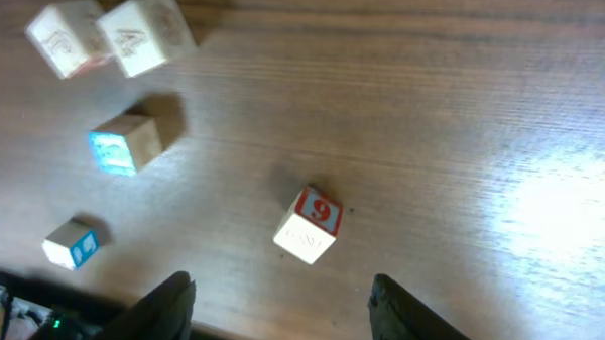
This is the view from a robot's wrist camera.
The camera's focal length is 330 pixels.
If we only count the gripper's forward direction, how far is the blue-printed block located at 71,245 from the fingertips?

170mm

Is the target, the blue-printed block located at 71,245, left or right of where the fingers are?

Left

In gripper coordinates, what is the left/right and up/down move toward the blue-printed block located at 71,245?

Left: 193mm, then down: 117mm

